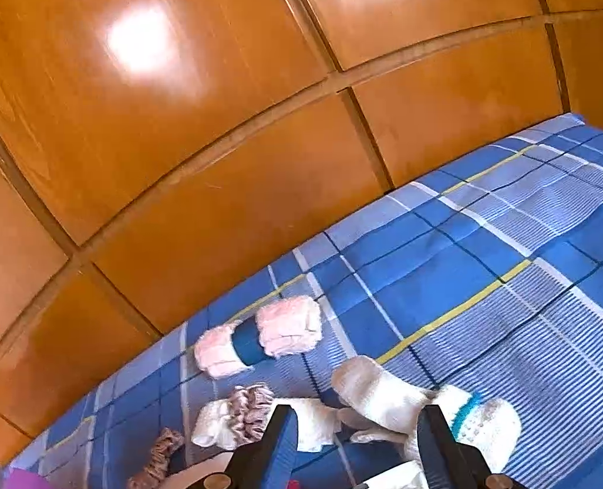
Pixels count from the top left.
<question>From where this photo was taken, how far away is point (415, 349)?</question>
<answer>It's about 24.5 centimeters away.</answer>
<question>distance from camera to point (479, 47)?</question>
<answer>Depth: 41.2 centimeters.</answer>
<question>What's the range from the camera to point (91, 192)?</question>
<answer>Roughly 38.4 centimeters from the viewpoint.</answer>
<question>Need the farther of point (600, 306) and point (266, 47) from the camera.</question>
<answer>Point (266, 47) lies farther out.</answer>
